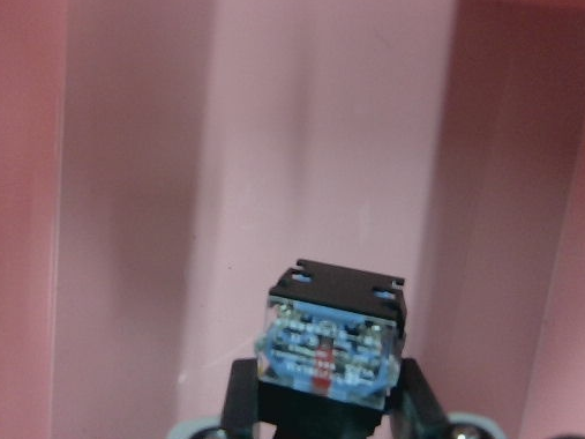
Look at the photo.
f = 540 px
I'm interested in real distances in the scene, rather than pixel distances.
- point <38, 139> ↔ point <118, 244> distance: 5.3cm.
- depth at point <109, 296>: 23.0cm.
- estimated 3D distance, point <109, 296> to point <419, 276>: 13.4cm.
